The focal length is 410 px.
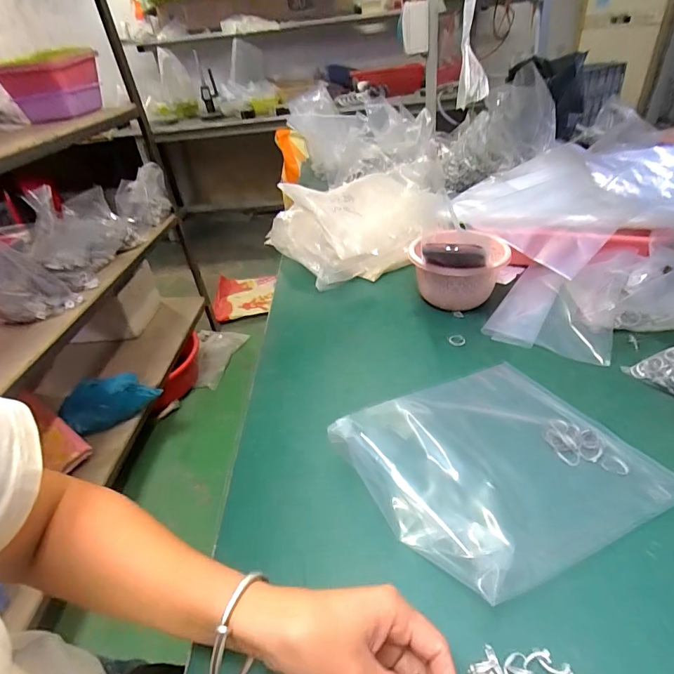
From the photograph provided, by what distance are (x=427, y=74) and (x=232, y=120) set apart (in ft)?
3.522

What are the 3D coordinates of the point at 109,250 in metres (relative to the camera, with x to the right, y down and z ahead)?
(-0.682, -0.260, 1.234)

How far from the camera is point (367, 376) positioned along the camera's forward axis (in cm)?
54.0

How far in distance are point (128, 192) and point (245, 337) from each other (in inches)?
28.82

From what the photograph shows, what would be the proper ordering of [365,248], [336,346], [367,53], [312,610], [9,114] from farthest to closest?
1. [367,53]
2. [9,114]
3. [365,248]
4. [336,346]
5. [312,610]

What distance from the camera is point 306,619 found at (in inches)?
9.31

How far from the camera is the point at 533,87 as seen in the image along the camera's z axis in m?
0.864

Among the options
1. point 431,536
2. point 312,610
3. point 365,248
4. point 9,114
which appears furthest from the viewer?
point 9,114

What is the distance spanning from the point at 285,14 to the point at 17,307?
1.742 meters

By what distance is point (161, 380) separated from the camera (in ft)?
4.904

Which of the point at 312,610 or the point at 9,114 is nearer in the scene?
the point at 312,610

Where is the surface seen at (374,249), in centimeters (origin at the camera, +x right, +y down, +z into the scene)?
(6.8, -15.7, 74.2)

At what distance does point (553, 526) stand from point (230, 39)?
2.472 m

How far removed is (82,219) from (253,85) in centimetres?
142.3

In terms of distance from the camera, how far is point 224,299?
213.1cm

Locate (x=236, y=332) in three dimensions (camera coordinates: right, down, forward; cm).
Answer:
(-46.6, -2.1, 190.6)

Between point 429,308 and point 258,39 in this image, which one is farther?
point 258,39

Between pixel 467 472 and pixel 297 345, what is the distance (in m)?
0.307

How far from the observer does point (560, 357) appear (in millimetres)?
536

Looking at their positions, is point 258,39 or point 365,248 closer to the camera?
point 365,248

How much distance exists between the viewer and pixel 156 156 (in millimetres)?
1797

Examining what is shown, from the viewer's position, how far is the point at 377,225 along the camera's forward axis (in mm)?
770

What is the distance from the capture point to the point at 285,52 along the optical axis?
6.840 ft
